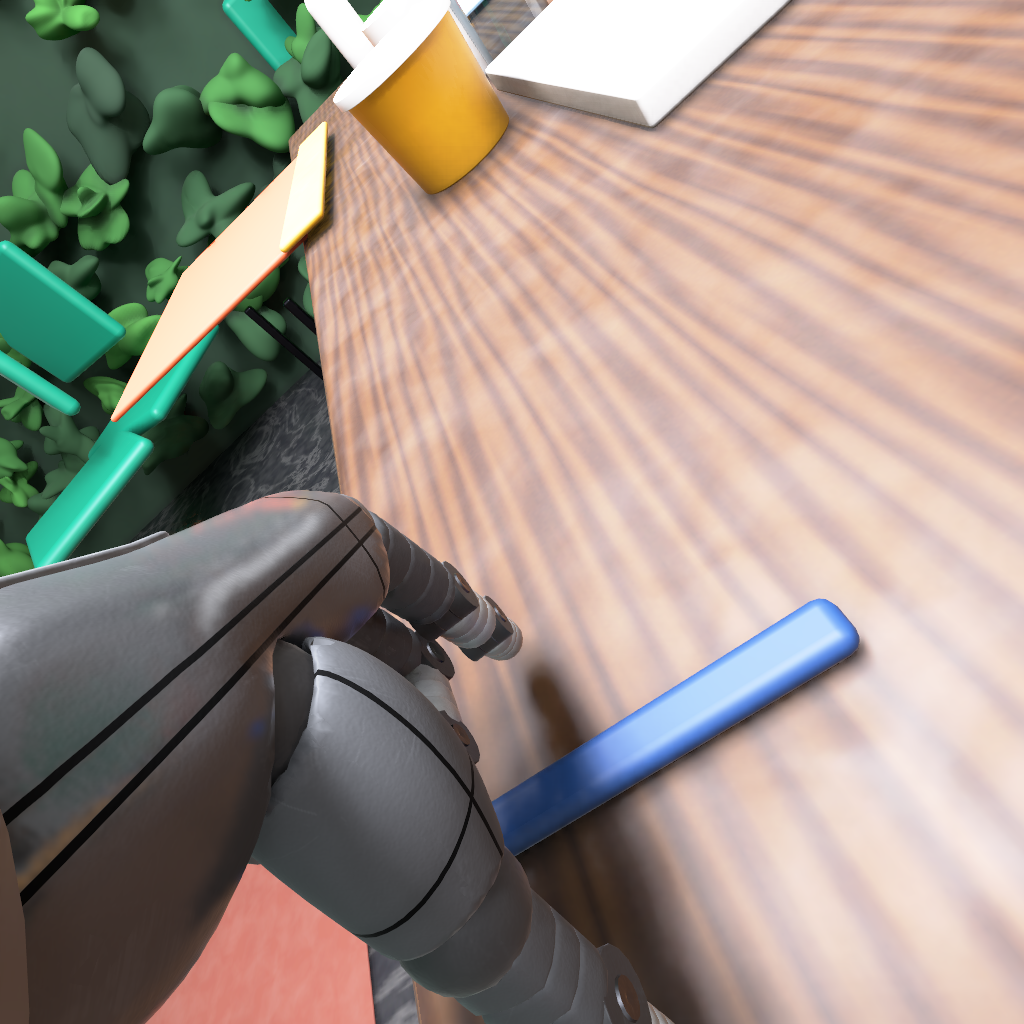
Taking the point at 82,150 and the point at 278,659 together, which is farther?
the point at 82,150

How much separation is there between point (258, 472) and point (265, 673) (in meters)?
2.665

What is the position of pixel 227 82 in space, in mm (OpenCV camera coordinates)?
(-886, -1338, 2085)

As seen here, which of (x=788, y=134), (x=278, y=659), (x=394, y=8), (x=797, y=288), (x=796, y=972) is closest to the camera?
(x=278, y=659)

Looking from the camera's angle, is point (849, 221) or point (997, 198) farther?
point (849, 221)

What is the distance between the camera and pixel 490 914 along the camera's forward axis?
8.2 centimetres

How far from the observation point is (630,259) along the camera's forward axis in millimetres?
283

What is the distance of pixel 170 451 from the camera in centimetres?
265.9

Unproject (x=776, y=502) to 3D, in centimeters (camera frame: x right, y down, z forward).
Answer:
(6.8, -0.2, 17.2)

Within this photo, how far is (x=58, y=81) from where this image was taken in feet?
6.990

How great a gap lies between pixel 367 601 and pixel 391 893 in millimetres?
40

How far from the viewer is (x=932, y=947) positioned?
10.7 centimetres

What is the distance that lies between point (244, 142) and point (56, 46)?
56.8cm

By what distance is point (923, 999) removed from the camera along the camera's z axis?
10.4 centimetres

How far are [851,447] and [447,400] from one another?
7.48 inches

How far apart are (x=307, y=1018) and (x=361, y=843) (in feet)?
4.173

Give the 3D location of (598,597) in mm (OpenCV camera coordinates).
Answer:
(25, 24, 190)

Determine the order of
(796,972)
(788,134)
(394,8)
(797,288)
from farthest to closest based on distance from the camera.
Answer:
(394,8)
(788,134)
(797,288)
(796,972)

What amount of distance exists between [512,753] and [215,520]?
11.4 centimetres

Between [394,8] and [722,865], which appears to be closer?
[722,865]

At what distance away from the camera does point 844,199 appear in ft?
0.725

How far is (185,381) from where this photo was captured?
6.959 feet

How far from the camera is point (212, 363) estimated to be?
2.590 meters
